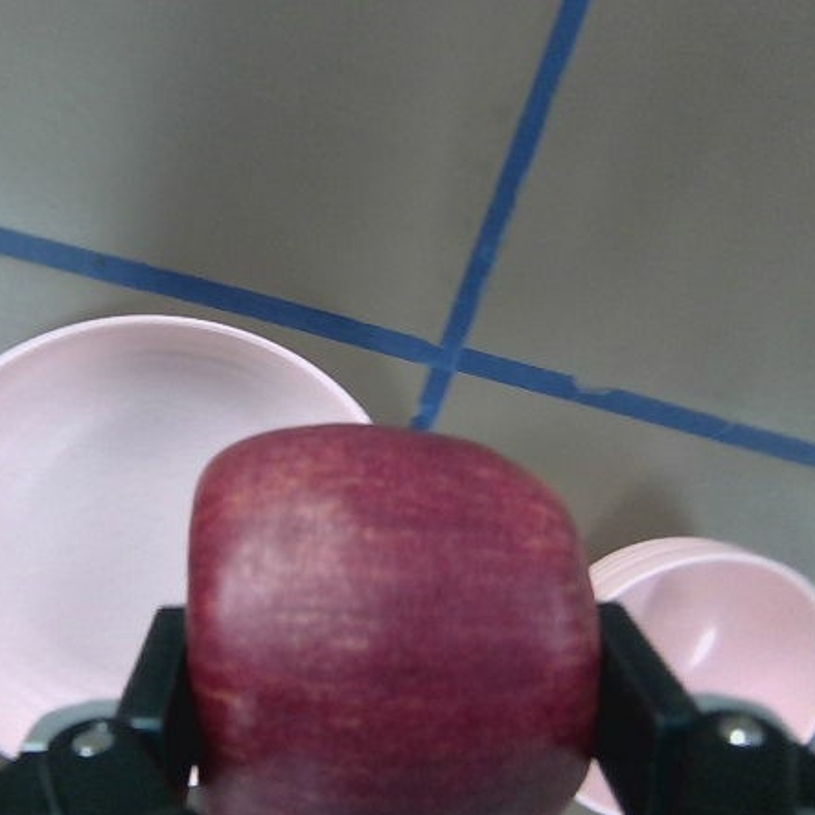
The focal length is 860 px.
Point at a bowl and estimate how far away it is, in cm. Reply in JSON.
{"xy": [35, 523], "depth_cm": 34.4}
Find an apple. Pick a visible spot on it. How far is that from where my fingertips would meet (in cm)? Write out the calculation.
Where the fingertips would meet: pixel (387, 647), depth ≈ 15.9 cm
Apple: pixel (394, 657), depth ≈ 12.3 cm
Forward = object depth − fingertip depth = 12.3 − 15.9 = -3.6 cm
Right of the fingertips ≈ -0.2 cm
Down from the fingertips ≈ -0.7 cm
Straight-line distance = √(forward² + right² + down²) = √((-3.6)² + (-0.2)² + (-0.7)²) = 3.7 cm
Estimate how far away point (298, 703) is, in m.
0.122
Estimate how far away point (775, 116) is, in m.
0.323
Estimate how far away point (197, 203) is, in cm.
31.7
